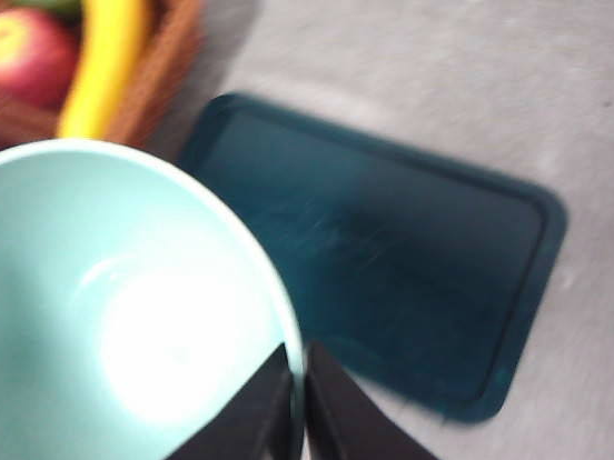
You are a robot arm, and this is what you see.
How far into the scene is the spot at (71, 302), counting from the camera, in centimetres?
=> 16 cm
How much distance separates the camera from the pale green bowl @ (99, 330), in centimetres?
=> 17 cm
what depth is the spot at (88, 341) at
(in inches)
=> 7 in
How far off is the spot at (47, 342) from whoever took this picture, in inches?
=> 6 in
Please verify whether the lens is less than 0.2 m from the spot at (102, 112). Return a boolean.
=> false
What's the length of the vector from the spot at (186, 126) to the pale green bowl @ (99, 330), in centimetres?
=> 26 cm
